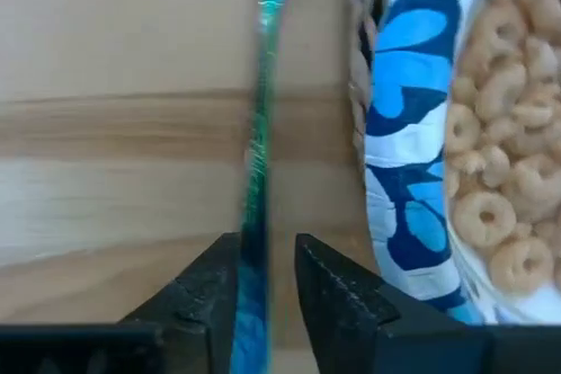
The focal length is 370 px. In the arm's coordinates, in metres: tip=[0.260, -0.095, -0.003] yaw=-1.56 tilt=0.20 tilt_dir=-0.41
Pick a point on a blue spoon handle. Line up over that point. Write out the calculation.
Blue spoon handle: at (255, 193)
Spot straight below the gripper: (263, 240)
Offset right in the picture ≈ -0.002 m
Offset up in the picture ≈ 0.015 m
Picture right, in the arm's axes = (cos(yaw), sin(yaw)) = (cos(-1.56), sin(-1.56)) = (0.011, -1.000)
Picture up, in the arm's axes = (-sin(yaw), cos(yaw)) = (1.000, 0.011)
Move = offset right · picture right + offset up · picture up = -0.002 · (0.011, -1.000) + 0.015 · (1.000, 0.011) = (0.015, 0.002) m
Target = tip + move = (0.260, -0.095) + (0.015, 0.002) = (0.275, -0.093) m
Length of the move = √(0.015² + 0.002²) = 0.015 m
Lined up before moving (within 0.02 m)? 0.015 < 0.02, so yes
